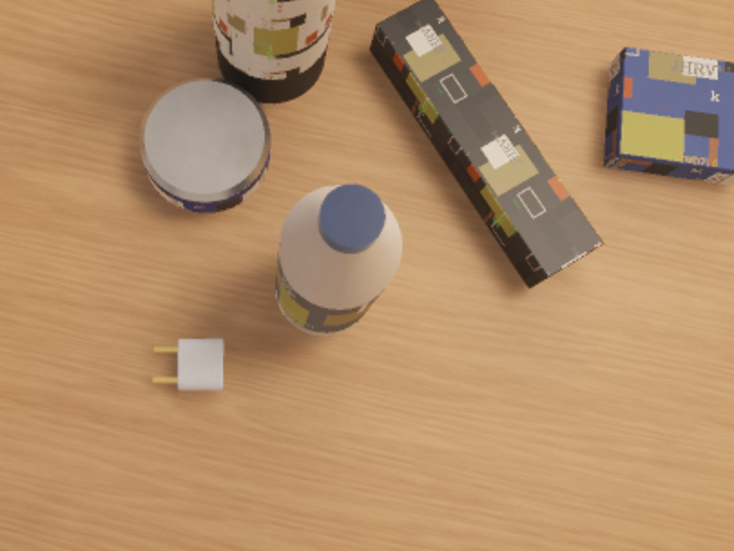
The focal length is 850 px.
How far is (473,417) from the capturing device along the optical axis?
55.6cm

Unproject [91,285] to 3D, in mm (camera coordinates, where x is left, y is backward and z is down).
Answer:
(180, -542, 7)

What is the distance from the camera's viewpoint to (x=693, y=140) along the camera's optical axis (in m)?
0.584

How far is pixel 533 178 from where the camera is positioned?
1.812 feet

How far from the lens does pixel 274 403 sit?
1.778 feet

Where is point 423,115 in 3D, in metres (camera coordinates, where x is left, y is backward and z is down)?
(-0.037, -0.576, -0.108)

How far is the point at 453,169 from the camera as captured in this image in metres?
0.579

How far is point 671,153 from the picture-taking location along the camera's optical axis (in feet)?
1.904

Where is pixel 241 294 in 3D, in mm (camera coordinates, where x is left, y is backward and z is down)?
(82, -553, 12)

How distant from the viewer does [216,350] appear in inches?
20.68

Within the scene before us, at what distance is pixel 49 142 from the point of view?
1.827 feet

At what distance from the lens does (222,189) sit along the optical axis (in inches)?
20.84
